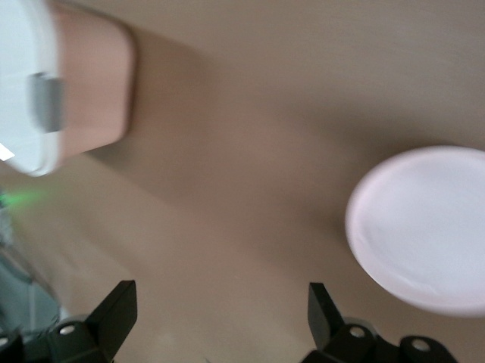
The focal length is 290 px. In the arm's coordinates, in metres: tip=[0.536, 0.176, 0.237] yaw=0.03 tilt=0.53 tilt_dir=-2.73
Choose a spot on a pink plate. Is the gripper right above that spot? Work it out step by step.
Pink plate: pixel (432, 228)
Going straight down, the gripper lands at: (325, 178)
Offset right in the image ≈ 0.121 m
Offset up in the image ≈ -0.041 m
Image right, in the arm's axes = (cos(yaw), sin(yaw)) = (cos(0.03), sin(0.03)) = (1.000, 0.030)
Image up, in the arm's axes = (-sin(yaw), cos(yaw)) = (-0.030, 1.000)
Move = offset right × image right + offset up × image up = 0.121 × (1.000, 0.030) + (-0.041) × (-0.030, 1.000) = (0.122, -0.037) m
New position = tip + move = (0.536, 0.176) + (0.122, -0.037) = (0.658, 0.139) m
Distance to move = √(0.122² + (-0.037)²) = 0.127 m
Lined up (within 0.02 m)? 0.127 ≥ 0.02, so no
